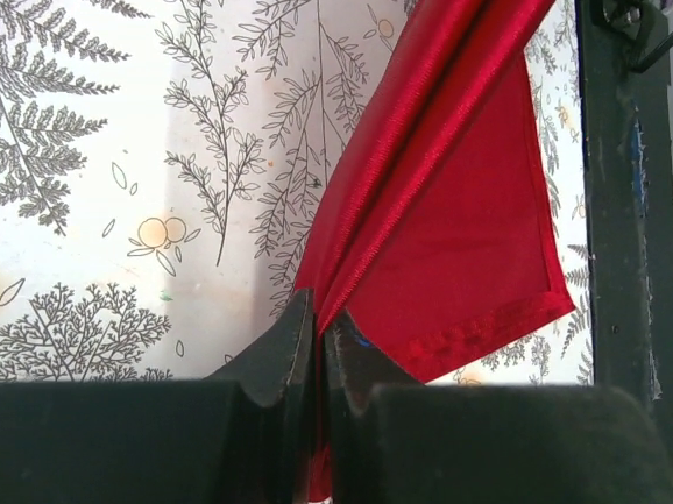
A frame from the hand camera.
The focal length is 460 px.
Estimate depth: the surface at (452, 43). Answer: ~0.10m
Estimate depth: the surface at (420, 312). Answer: ~0.21m
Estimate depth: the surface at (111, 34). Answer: ~0.15m
